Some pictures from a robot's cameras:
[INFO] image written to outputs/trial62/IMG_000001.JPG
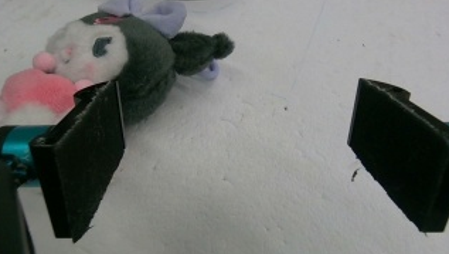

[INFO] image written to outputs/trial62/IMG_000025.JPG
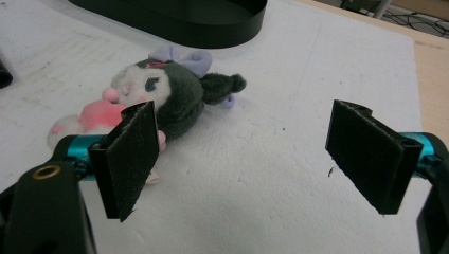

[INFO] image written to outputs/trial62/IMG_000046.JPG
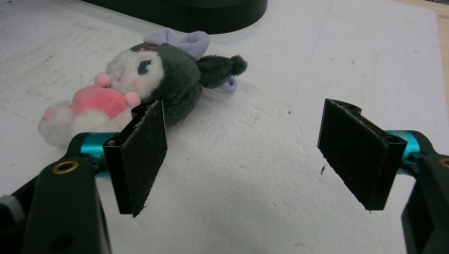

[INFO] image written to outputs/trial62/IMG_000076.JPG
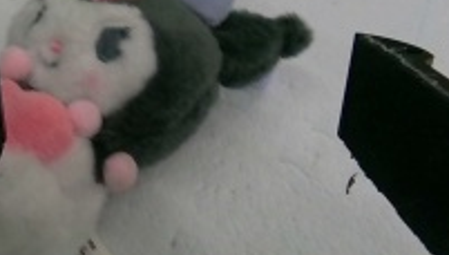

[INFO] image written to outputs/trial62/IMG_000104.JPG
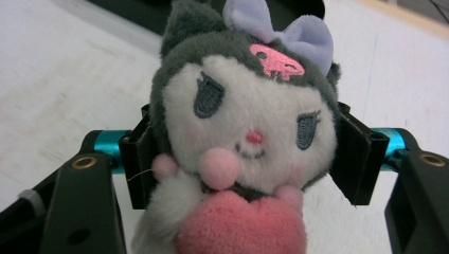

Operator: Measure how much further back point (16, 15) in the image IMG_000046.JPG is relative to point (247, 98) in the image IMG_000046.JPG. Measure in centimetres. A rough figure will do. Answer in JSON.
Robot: {"answer_cm": 7}
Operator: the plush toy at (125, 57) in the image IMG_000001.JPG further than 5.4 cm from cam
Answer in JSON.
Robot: {"answer": true}
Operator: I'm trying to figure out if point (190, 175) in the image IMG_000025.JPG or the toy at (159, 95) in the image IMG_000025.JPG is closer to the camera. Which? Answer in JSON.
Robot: {"answer": "toy at (159, 95) in the image IMG_000025.JPG"}
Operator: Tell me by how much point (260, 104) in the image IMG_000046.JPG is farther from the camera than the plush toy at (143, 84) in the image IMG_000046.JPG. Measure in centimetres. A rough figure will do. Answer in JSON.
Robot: {"answer_cm": 6}
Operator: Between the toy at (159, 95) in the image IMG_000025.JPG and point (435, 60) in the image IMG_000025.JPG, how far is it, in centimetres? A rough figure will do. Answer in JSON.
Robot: {"answer_cm": 35}
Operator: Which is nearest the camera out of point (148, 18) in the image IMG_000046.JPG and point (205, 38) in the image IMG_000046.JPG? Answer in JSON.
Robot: {"answer": "point (205, 38) in the image IMG_000046.JPG"}
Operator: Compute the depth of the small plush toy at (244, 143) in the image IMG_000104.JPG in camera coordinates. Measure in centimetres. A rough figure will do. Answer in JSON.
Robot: {"answer_cm": 7}
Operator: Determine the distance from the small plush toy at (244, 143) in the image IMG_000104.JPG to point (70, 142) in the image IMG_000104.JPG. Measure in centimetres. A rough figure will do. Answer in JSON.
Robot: {"answer_cm": 15}
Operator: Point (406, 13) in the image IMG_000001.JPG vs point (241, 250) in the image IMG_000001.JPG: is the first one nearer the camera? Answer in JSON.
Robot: {"answer": false}
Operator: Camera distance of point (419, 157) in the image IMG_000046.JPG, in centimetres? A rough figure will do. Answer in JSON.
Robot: {"answer_cm": 7}
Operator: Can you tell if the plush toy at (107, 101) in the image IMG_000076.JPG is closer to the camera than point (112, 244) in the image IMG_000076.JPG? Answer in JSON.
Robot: {"answer": true}
